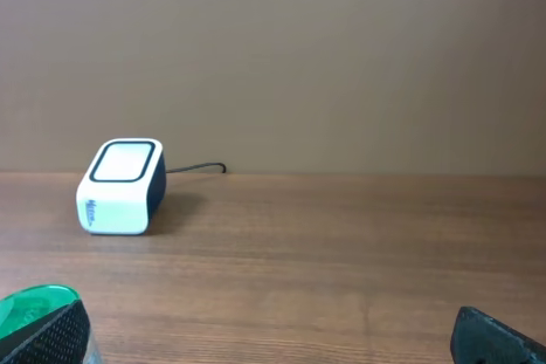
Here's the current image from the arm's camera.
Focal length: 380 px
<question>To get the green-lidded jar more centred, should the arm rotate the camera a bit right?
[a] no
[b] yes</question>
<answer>a</answer>
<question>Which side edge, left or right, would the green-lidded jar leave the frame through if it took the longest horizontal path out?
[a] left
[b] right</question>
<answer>b</answer>
